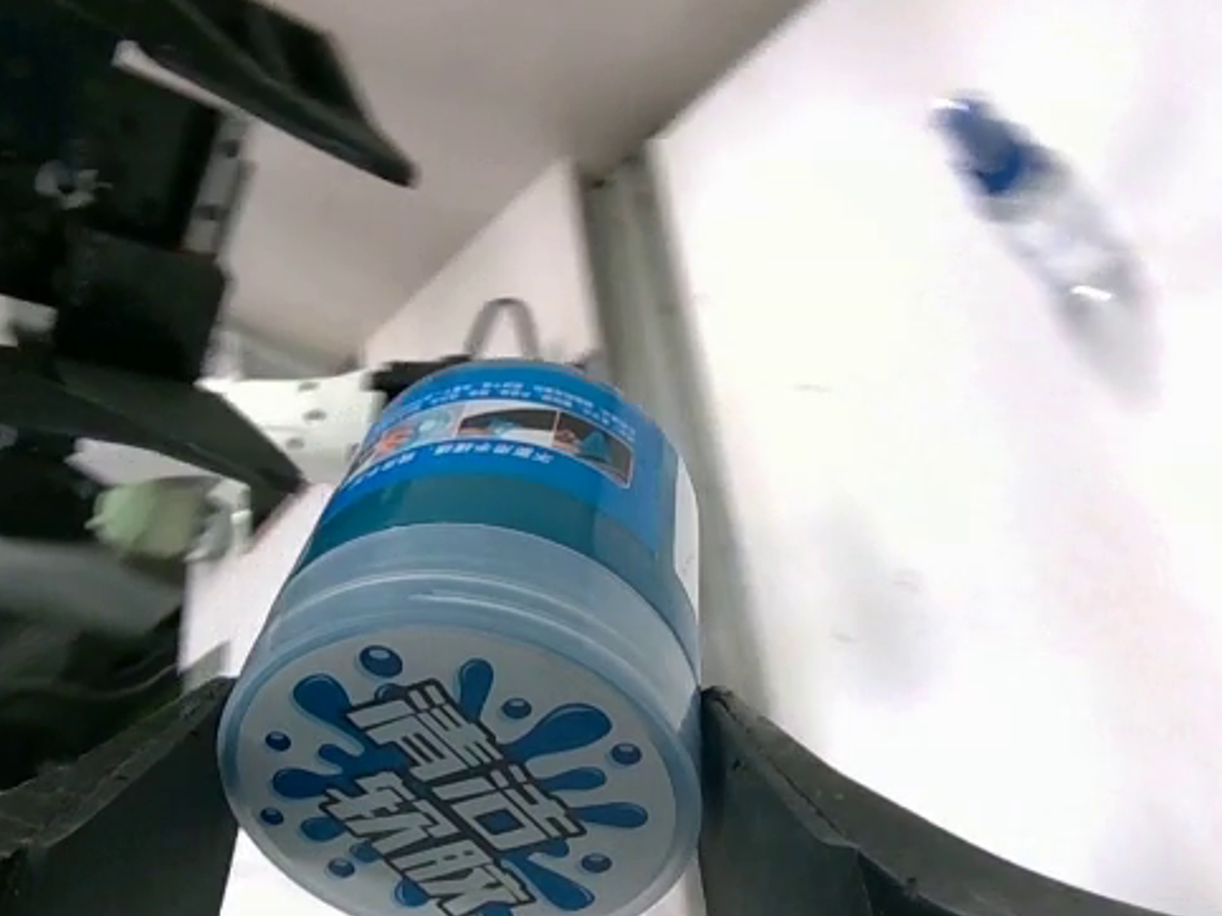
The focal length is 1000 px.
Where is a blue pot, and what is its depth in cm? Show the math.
Position in the image: (464, 788)
Edges: (251, 654), (697, 654)
Size in pixels = 697 − 251 = 446 px
Actual size ≈ 5.6 cm
Distance = focal length × actual size / size in pixels = 1000 × 5.6 / 446 = 12.6 cm
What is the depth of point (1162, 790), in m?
0.355
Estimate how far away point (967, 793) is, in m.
0.408
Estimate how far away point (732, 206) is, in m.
0.614
